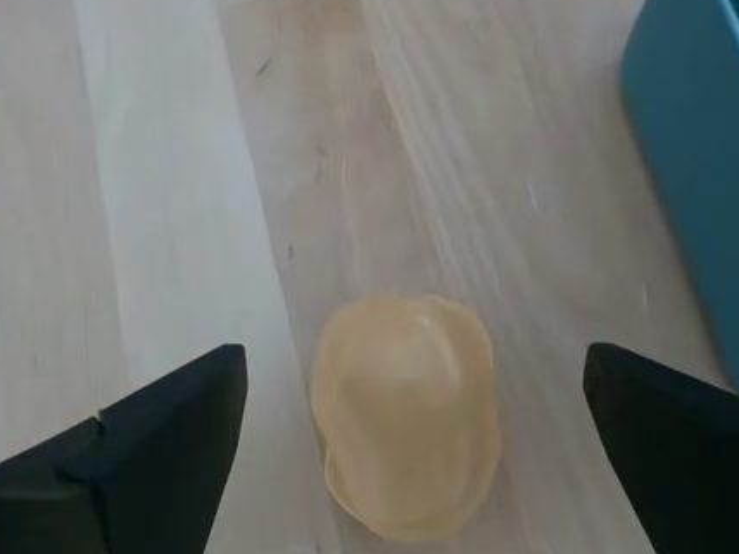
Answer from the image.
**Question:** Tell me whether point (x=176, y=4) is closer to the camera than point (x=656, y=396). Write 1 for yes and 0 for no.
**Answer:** 0

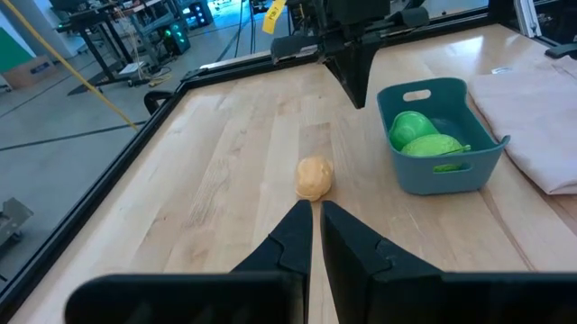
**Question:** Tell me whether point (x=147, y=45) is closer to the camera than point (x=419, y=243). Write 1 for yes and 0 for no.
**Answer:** 0

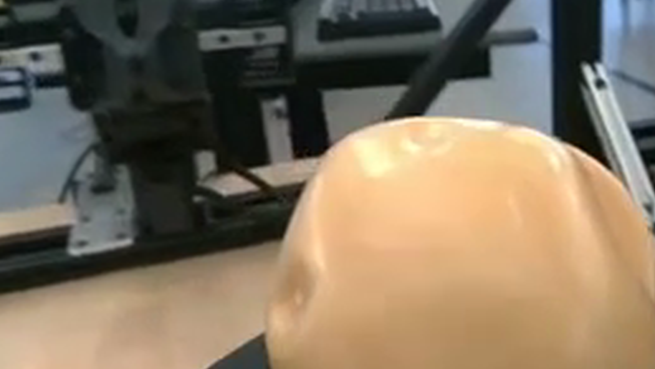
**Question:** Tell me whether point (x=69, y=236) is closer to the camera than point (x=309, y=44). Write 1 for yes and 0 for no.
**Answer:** 1

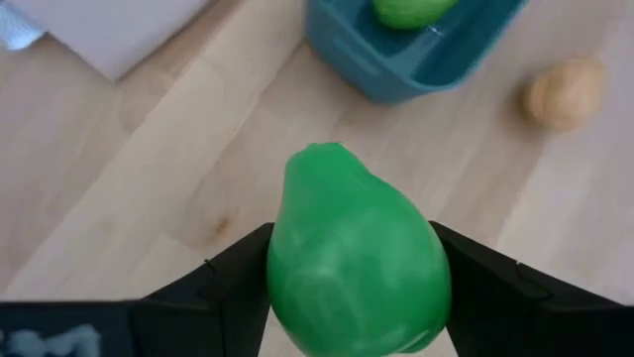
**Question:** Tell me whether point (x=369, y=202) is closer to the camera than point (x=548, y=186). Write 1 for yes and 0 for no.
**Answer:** 1

